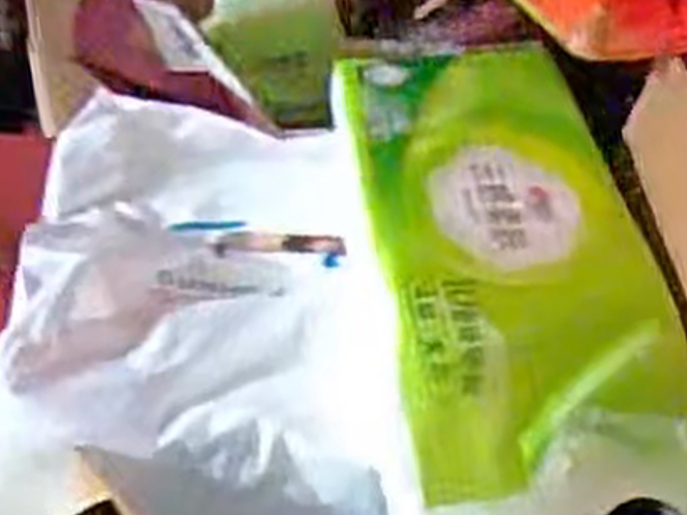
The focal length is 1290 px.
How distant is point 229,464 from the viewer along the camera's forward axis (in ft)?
2.075

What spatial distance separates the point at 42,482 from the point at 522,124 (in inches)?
12.37

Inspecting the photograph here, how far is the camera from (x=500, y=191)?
660 mm

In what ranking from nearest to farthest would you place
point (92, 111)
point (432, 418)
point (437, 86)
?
point (432, 418) < point (437, 86) < point (92, 111)

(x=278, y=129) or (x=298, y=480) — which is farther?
(x=278, y=129)

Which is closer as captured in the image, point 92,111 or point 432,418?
point 432,418

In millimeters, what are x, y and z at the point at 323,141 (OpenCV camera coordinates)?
(-12, -73, 820)

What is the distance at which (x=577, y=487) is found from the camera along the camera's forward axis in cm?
54.3

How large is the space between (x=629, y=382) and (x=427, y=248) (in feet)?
0.391

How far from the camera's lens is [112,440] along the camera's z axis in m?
0.621

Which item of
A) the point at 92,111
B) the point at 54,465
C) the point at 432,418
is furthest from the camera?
the point at 92,111

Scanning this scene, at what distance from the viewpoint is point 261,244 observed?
780 mm

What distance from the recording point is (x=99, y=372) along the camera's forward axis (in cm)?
64.9

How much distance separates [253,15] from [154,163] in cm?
11.1

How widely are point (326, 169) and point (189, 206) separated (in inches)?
3.45

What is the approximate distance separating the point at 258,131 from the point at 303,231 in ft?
0.260

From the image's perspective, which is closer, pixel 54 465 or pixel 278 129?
pixel 54 465

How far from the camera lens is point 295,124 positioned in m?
0.822

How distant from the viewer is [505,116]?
716 millimetres

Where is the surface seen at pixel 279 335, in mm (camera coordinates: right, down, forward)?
(-34, 42, 691)

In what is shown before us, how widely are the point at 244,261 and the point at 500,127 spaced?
0.171 metres

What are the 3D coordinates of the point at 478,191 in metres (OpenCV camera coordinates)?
(0.070, -0.034, 0.661)

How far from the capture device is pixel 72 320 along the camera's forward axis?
0.672 metres
